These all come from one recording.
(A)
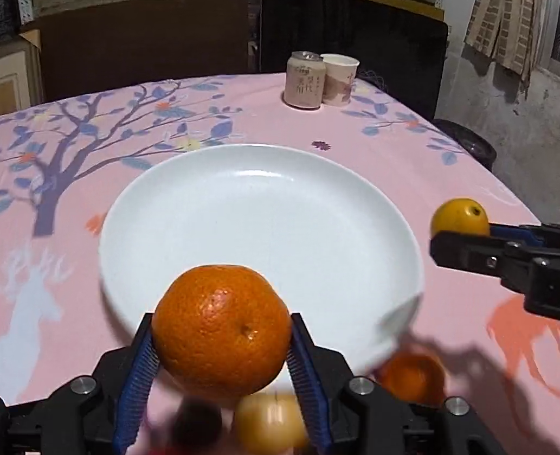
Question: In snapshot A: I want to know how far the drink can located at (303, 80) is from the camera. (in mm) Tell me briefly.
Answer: About 511 millimeters.

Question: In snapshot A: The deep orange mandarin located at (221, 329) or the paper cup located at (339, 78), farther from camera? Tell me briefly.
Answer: Looks like the paper cup.

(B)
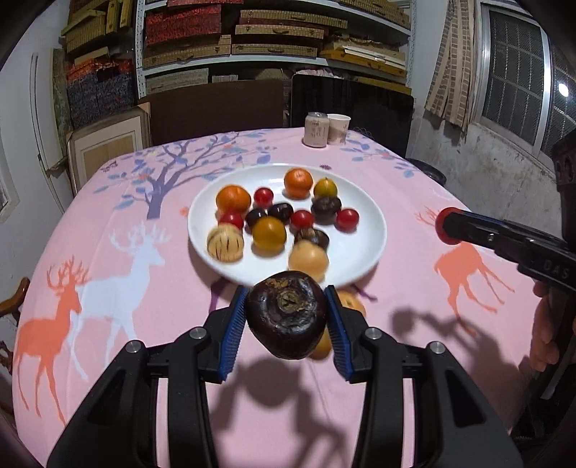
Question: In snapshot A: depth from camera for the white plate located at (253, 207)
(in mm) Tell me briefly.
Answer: 320 millimeters.

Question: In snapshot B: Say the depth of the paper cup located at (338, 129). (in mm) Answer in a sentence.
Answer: I'd say 548 millimeters.

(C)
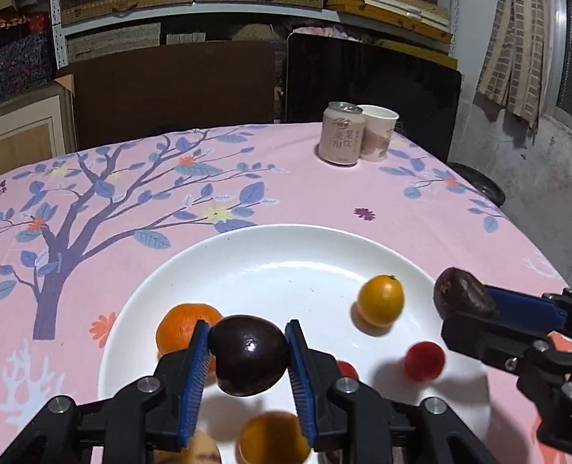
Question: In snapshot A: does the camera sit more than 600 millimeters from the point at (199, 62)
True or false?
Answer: True

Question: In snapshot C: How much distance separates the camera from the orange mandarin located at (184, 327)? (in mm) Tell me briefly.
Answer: About 153 millimeters.

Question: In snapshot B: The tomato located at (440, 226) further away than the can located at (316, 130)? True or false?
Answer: False

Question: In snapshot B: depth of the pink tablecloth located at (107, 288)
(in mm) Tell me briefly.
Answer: About 200 millimeters.

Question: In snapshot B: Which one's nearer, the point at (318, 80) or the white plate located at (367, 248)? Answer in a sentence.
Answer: That would be the white plate located at (367, 248).

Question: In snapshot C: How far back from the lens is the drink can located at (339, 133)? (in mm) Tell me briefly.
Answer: 424 millimeters or so.

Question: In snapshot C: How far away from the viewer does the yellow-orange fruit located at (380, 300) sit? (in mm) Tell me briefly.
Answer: 203 millimeters.

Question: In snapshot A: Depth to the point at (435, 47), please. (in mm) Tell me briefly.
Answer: Approximately 1408 millimeters.

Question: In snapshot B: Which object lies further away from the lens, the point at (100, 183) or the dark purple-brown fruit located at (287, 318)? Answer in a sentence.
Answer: The point at (100, 183) is the farther one.

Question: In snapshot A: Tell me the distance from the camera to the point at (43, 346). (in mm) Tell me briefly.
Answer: About 183 millimeters from the camera.

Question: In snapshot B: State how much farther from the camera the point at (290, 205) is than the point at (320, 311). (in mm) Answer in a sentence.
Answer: The point at (290, 205) sits 184 millimeters further back.

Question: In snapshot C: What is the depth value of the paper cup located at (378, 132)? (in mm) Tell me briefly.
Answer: Somewhere near 447 millimeters.

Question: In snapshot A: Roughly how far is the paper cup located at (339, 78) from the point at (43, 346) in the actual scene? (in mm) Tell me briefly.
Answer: Roughly 565 millimeters in a straight line.

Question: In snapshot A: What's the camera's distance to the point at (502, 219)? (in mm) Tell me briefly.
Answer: Roughly 382 millimeters from the viewpoint.

